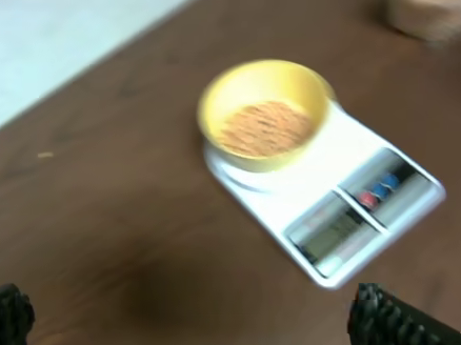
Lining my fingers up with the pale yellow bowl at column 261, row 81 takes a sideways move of 7.2cm right.
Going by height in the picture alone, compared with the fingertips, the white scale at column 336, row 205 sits higher.
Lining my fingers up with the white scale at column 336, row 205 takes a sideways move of 13.5cm right.
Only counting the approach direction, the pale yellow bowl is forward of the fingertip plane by 30.1cm.
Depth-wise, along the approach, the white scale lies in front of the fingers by 20.9cm.
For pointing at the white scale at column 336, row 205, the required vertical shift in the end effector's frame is down.
